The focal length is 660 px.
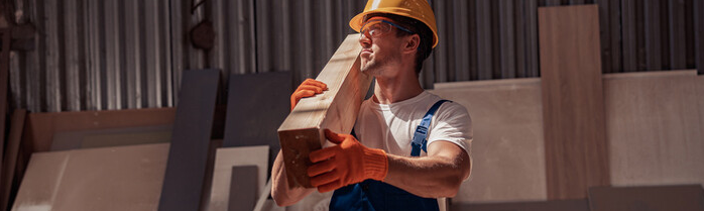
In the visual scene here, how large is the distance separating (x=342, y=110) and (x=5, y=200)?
194 inches

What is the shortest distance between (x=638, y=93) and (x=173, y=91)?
4028 mm

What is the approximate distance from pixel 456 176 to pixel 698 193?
4035 millimetres

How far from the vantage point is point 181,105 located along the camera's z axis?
19.1ft

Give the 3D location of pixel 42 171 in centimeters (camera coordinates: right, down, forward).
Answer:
(-276, 59, 582)

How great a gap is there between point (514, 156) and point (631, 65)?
4.16ft

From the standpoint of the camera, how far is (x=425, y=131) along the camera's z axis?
210 centimetres

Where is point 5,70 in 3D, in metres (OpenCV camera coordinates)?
(-3.16, -0.32, 5.93)

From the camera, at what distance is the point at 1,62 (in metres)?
5.91

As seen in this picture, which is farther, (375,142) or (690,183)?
(690,183)

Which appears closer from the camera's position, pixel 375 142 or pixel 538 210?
pixel 375 142

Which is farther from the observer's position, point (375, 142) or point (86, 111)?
point (86, 111)

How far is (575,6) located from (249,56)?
2847 millimetres

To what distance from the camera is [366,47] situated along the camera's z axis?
222 cm

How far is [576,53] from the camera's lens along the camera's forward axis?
212 inches

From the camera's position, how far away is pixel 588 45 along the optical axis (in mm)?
5379

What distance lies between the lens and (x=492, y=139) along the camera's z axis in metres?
5.39

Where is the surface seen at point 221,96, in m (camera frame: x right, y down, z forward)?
(-1.19, -0.08, 5.97)

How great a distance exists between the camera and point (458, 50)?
5694mm

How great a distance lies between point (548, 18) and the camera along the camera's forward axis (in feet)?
18.1

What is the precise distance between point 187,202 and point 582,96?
335 cm
